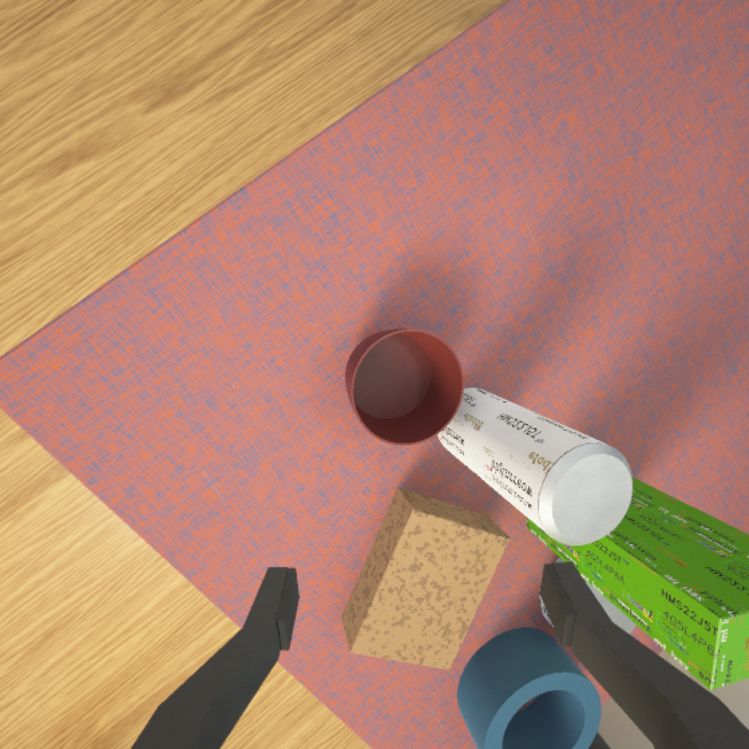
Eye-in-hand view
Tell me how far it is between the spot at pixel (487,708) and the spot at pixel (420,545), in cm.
15.8

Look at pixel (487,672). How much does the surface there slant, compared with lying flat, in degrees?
90

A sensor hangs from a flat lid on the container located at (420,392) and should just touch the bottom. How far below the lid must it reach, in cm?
4.2

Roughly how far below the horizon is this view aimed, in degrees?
72

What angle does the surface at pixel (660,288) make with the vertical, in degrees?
90

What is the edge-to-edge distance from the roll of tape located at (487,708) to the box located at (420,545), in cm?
4.8

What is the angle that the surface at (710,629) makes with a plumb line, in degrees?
1

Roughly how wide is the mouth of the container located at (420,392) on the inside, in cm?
7.1

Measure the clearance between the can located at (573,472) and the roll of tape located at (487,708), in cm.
17.5

